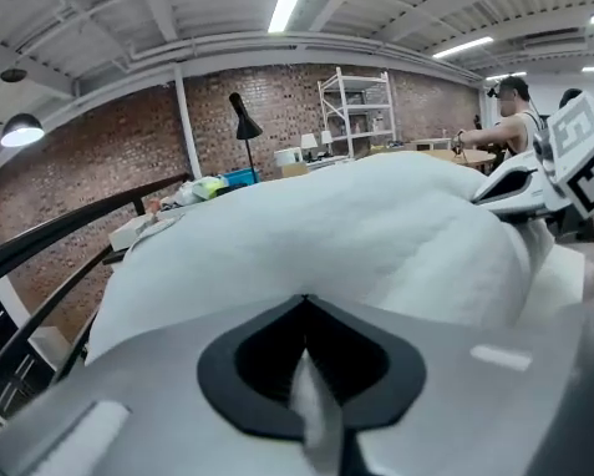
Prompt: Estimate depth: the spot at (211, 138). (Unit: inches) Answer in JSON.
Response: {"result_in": 92.4}

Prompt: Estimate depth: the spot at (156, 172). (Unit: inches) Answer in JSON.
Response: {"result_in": 89.8}

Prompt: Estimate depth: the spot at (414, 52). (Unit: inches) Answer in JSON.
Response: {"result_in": 83.8}

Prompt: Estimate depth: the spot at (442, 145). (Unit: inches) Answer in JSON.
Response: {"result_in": 131.8}

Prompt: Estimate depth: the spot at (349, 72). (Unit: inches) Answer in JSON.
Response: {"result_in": 97.9}

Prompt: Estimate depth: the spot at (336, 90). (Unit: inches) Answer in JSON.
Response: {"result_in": 97.1}

